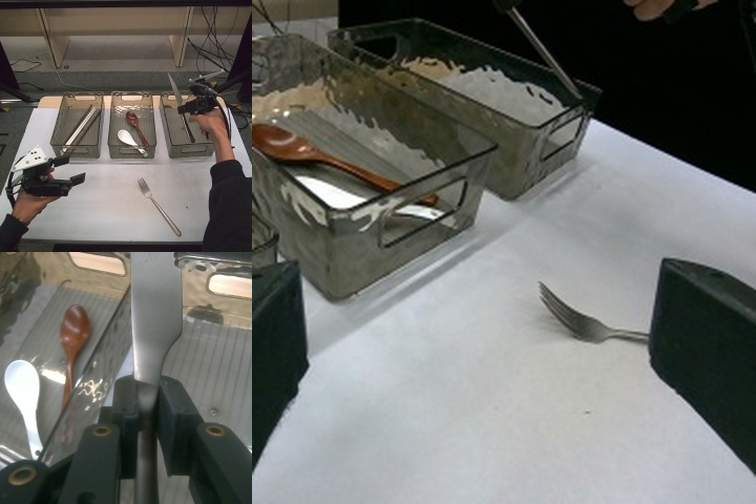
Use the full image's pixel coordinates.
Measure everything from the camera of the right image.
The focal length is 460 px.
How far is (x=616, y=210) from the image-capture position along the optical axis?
46.7 centimetres

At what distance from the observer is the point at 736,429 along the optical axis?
84 mm

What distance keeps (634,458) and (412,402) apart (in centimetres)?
12.8

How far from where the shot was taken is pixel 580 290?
14.25 inches

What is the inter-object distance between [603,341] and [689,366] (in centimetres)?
23.9

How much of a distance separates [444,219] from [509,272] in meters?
0.066

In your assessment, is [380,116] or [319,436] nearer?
[319,436]

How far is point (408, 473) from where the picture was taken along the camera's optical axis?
221 millimetres

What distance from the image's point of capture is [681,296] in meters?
0.095

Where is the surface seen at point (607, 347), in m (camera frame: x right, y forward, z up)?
(0.070, 0.324, -0.065)

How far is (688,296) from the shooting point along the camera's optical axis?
93 millimetres

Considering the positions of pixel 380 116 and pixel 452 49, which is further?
pixel 452 49

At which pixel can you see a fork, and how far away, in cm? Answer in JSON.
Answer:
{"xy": [580, 322], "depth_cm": 32.5}

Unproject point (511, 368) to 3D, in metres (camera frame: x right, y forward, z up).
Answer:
(0.004, 0.287, -0.073)

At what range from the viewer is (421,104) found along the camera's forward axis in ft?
1.222

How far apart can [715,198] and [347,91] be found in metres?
0.411

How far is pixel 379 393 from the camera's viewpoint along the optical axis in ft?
0.814

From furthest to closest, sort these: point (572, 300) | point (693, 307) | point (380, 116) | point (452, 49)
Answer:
point (452, 49) > point (380, 116) > point (572, 300) > point (693, 307)
